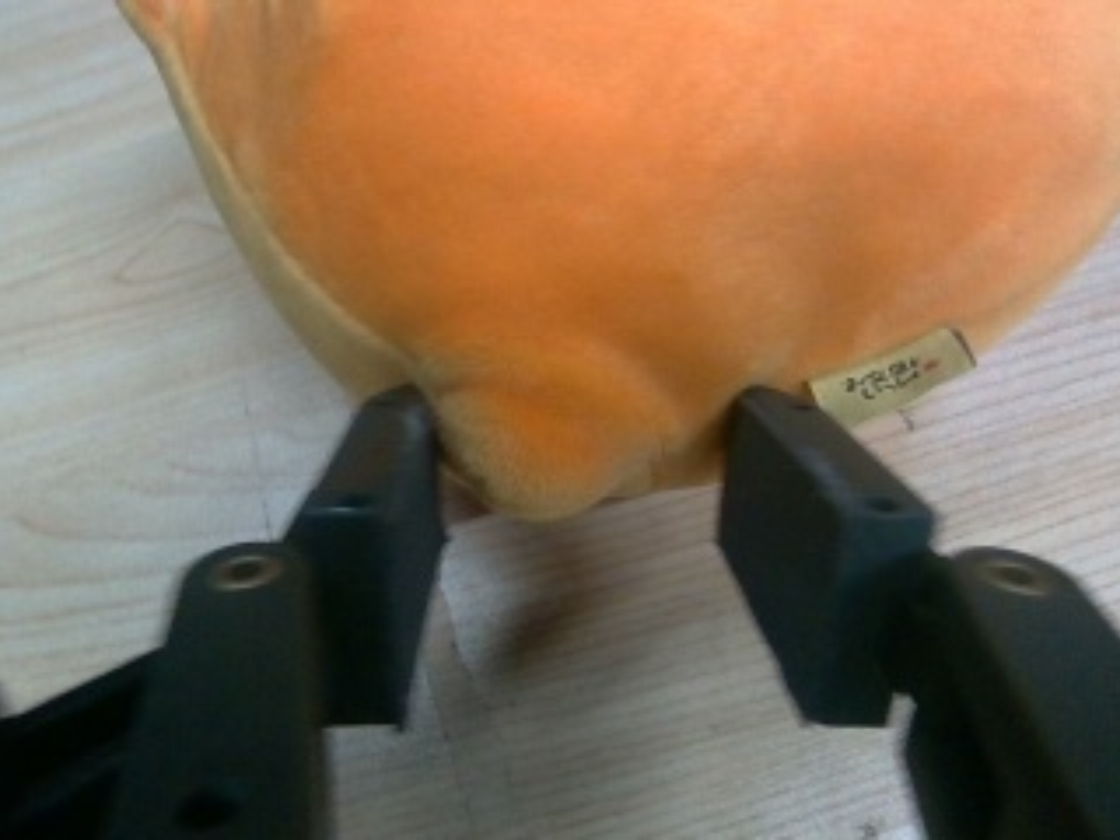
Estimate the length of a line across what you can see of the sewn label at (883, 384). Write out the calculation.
Real span ≈ 1.9 cm
Edge pixels: (826, 408), (968, 350)
Span in the image = √((968 - 826)² + (408 - 350)²) = 153 px
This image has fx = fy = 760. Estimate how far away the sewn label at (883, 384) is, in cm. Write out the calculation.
Distance from the camera = focal length · real span / span in the image = 760 · 1.9 / 153 = 9.4 cm
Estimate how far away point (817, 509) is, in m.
0.075
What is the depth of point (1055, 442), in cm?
13.6
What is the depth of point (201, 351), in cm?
16.3
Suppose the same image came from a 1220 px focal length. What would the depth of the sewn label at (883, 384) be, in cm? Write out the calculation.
Distance from the camera = focal length · real span / span in the image = 1220 · 1.9 / 153 = 15.2 cm
